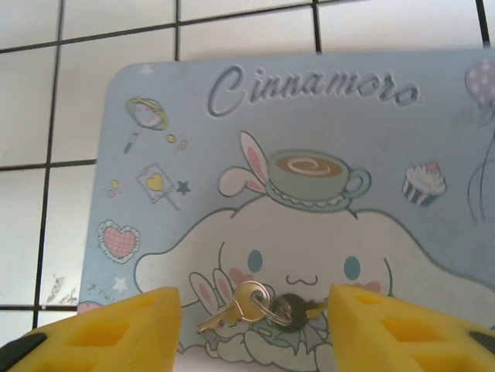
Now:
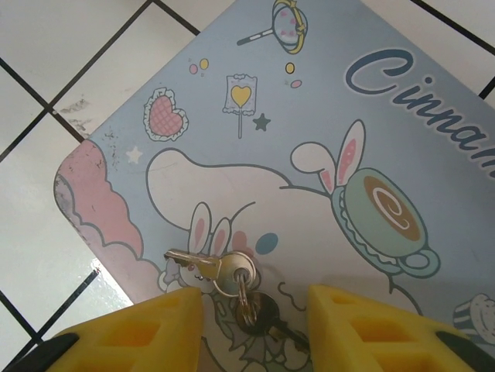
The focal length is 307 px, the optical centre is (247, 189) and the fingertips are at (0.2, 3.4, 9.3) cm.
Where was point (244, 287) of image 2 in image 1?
[263, 304]
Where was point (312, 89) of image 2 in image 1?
[196, 139]
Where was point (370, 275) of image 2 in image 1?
[338, 220]
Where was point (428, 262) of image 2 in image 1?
[361, 178]
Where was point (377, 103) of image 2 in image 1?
[243, 112]
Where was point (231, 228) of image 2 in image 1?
[224, 272]
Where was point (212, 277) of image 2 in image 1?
[239, 316]
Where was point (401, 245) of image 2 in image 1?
[335, 183]
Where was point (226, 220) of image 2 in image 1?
[216, 270]
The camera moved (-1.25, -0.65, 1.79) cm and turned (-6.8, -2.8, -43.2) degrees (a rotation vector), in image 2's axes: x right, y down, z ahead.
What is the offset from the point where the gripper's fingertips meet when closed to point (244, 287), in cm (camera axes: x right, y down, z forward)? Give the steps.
Match in image 1: (263, 304)
Lens distortion: small
Without the rotation = (263, 304) rotated by (6.8, 2.8, 43.2) degrees = (209, 253)
Parallax in x = 209 - 244 = -35 px
Pixels from centre = 209 - 247 = -38 px
Depth = (focal length * move right - pixels from centre * move ahead) / parallax = (307 * (-1.25) - (-38) * 1.79) / (-35) = (-383.75 - (-68.02)) / (-35) = -315.73 / (-35) = 9.0 cm
Right of the camera = (x - centre x) * depth / focal length = (244 - 247) * 9.0 / 307 = -0.1 cm
Down from the camera = (y - centre y) * depth / focal length = (287 - 189) * 9.0 / 307 = 2.9 cm
Offset = (right, down, depth) - fingertips = (-0.1, 2.9, 9.0) - (0.2, 3.4, 9.3) = (-0.3, -0.5, -0.3) cm
Would closing now pinch that exact spot? yes
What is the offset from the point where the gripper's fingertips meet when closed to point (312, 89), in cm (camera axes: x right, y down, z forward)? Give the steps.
Match in image 1: (196, 139)
Lens distortion: small
Without the rotation = (196, 139) rotated by (6.8, 2.8, 43.2) degrees = (271, 87)
Parallax in x = 271 - 312 = -41 px
Pixels from centre = 271 - 247 = 24 px
Depth = (focal length * move right - pixels from centre * move ahead) / parallax = (307 * (-1.25) - 24 * 1.79) / (-41) = (-383.75 - 42.96) / (-41) = -426.71 / (-41) = 10.4 cm
Right of the camera = (x - centre x) * depth / focal length = (312 - 247) * 10.4 / 307 = 2.2 cm
Down from the camera = (y - centre y) * depth / focal length = (89 - 189) * 10.4 / 307 = -3.4 cm
Offset = (right, down, depth) - fingertips = (2.2, -3.4, 10.4) - (0.2, 3.4, 9.3) = (2.0, -6.8, 1.1) cm
Would closing now pinch that exact spot? no
